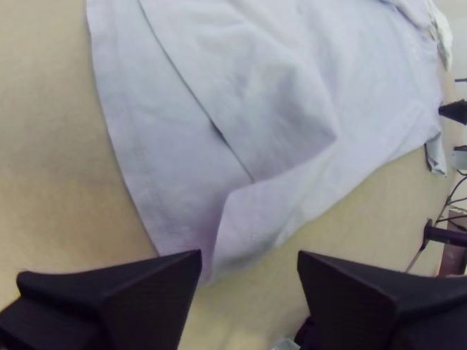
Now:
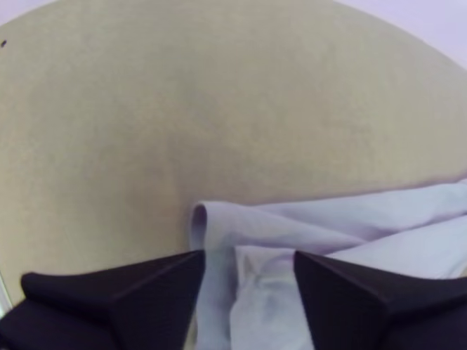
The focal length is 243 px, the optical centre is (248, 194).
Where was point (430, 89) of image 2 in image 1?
out of view
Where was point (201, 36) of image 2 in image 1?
out of view
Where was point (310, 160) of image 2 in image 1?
out of view
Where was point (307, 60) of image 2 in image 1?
out of view
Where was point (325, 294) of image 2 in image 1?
on the gripper
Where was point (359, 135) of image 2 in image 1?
out of view
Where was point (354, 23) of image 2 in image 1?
out of view
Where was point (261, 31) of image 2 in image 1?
out of view
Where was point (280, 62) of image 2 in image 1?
out of view
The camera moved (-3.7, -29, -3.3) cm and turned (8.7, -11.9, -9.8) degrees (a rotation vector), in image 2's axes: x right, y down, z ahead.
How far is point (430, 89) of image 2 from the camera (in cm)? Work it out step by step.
In image 1: out of view, so can't triangulate
Estimated depth ≈ 23.3 cm
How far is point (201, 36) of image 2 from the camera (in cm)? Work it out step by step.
In image 1: out of view, so can't triangulate
Estimated depth ≈ 14.1 cm
